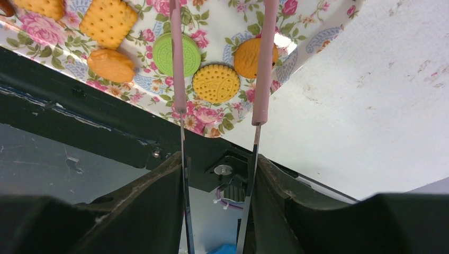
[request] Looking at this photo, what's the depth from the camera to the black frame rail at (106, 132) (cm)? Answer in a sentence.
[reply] The distance from the camera to the black frame rail at (106, 132) comes out to 30.7 cm.
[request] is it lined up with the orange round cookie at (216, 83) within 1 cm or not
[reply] no
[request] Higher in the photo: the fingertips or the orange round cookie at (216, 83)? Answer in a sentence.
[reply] In the photo, the orange round cookie at (216, 83) appears higher than the fingertips.
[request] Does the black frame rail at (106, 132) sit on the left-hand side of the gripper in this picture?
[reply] yes
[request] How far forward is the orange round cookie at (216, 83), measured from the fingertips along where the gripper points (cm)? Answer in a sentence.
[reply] Counting only the direction the gripper points, the orange round cookie at (216, 83) is ahead of the jaw tips by 10.3 cm.
